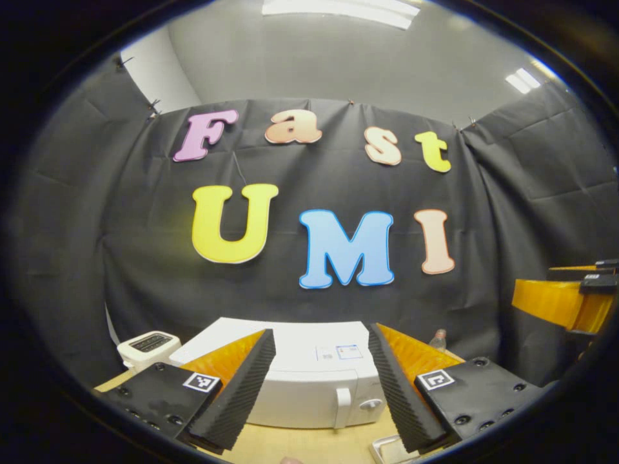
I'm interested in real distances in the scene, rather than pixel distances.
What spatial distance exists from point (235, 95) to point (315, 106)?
1800 mm

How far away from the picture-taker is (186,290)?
2.114ft

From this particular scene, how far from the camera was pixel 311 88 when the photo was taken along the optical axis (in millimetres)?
1766

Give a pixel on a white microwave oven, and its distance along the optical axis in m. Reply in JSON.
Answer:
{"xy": [305, 386], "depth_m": 0.266}

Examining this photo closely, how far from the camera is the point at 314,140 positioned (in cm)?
83.3

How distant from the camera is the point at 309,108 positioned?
0.86m

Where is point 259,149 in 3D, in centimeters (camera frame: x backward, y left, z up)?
(-81.5, 22.0, 40.6)

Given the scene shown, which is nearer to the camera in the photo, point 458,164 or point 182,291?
point 182,291

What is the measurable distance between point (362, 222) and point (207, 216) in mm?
597

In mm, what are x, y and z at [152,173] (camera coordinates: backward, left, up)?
(-727, 744, 316)

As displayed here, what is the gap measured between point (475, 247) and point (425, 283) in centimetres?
34.5

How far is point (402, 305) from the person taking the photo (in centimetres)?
70.4

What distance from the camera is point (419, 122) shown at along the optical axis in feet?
2.95

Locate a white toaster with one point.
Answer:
(149, 347)

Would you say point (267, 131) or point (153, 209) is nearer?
point (153, 209)

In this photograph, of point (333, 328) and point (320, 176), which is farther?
point (320, 176)

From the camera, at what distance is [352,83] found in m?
1.64

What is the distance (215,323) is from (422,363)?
1.962ft

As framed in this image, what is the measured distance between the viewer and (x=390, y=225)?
782 mm
